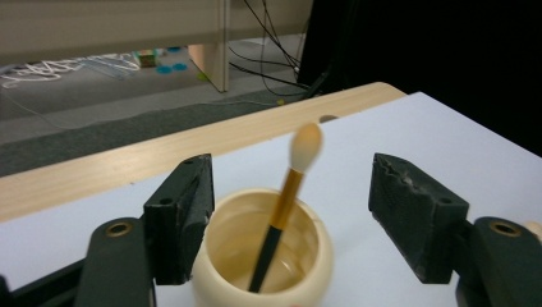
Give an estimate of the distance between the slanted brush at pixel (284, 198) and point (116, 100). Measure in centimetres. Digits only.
172.4
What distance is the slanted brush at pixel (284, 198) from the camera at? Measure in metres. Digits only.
0.198
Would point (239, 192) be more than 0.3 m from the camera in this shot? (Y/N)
N
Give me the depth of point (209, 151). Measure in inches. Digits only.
16.6
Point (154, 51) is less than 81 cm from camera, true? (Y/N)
N
